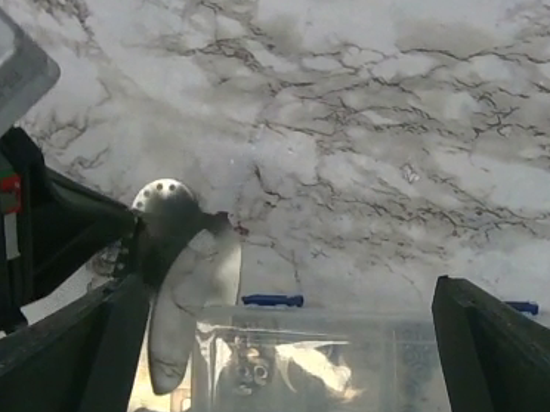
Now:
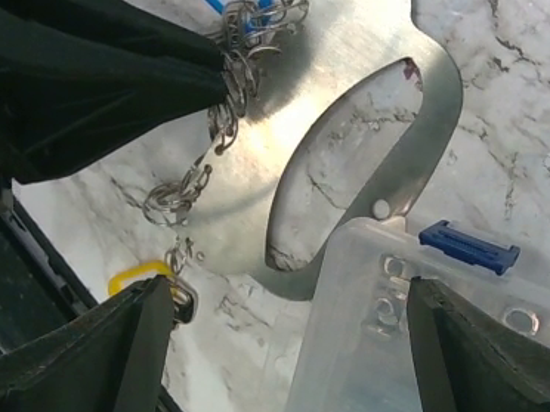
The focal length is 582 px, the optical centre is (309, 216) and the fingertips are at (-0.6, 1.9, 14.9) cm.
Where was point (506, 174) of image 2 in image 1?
[291, 264]
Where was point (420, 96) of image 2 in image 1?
[232, 233]
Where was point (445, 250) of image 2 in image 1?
[258, 303]
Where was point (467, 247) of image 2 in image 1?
[271, 298]
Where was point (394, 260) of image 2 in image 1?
[234, 323]
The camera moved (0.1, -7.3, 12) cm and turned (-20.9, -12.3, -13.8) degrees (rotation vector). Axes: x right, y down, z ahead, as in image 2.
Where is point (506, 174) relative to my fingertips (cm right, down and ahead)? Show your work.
Same point in image 1: (291, 264)
Lens distortion: small
Without the rotation = (291, 264) rotated by (20.9, 12.3, 13.8) degrees = (434, 57)
Shift in y = 57 - 174 = -117 px
Pixels from centre = 57 - 216 = -159 px
Depth = (focal length × move down - pixels from centre × move ahead) / shift = (582 × (-7.3) - (-159) × 12) / (-117) = (-4248.6 - (-1908)) / (-117) = -2340.6 / (-117) = 20.0 cm
Right of the camera = (x - centre x) × depth / focal length = (506 - 309) × 20.0 / 582 = 6.8 cm
Down from the camera = (y - centre y) × depth / focal length = (174 - 216) × 20.0 / 582 = -1.4 cm
From the fingertips = (right, down, depth) - fingertips = (6.8, -1.4, 20.0) - (-0.6, 1.9, 14.9) = (7.4, -3.3, 5.1) cm
Would the fingertips close on that exact spot? no
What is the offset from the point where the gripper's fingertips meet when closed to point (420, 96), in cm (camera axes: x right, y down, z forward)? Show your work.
Same point in image 1: (232, 233)
Lens distortion: small
Without the rotation = (232, 233) rotated by (20.9, 12.3, 13.8) degrees = (382, 10)
Shift in y = 10 - 96 = -86 px
Pixels from centre = 10 - 216 = -206 px
Depth = (focal length × move down - pixels from centre × move ahead) / shift = (582 × (-7.3) - (-206) × 12) / (-86) = (-4248.6 - (-2472)) / (-86) = -1776.6 / (-86) = 20.7 cm
Right of the camera = (x - centre x) × depth / focal length = (420 - 309) × 20.7 / 582 = 3.9 cm
Down from the camera = (y - centre y) × depth / focal length = (96 - 216) × 20.7 / 582 = -4.3 cm
From the fingertips = (right, down, depth) - fingertips = (3.9, -4.3, 20.7) - (-0.6, 1.9, 14.9) = (4.5, -6.2, 5.8) cm
Would the fingertips close on that exact spot? no
